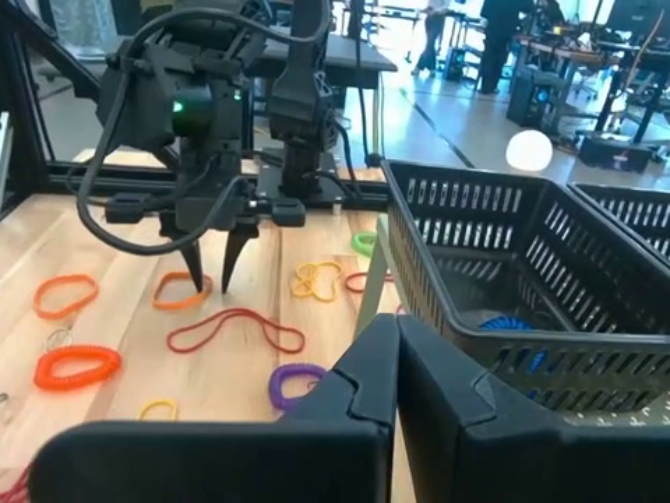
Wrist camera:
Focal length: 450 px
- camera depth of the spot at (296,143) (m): 0.641
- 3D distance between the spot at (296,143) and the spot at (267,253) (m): 0.180
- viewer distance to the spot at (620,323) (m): 0.198
